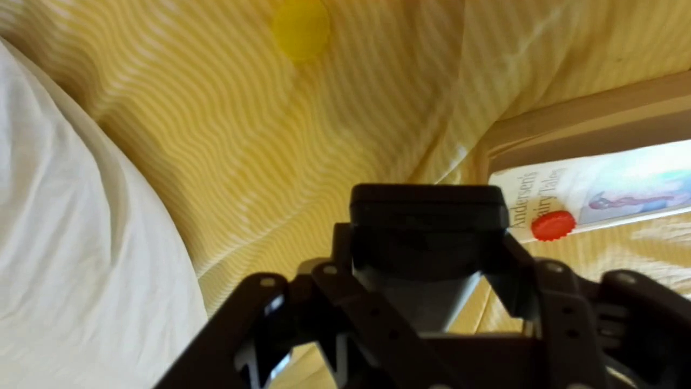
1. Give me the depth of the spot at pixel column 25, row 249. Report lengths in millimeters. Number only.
198
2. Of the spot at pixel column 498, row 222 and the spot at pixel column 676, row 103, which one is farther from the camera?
spot at pixel column 676, row 103
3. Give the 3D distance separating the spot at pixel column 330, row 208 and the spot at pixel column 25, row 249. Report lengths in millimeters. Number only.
182
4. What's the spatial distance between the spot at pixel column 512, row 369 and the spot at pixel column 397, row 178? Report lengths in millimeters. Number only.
193
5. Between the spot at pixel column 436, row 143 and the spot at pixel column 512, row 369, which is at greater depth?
spot at pixel column 436, row 143
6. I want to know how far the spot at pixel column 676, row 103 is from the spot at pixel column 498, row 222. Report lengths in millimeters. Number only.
173
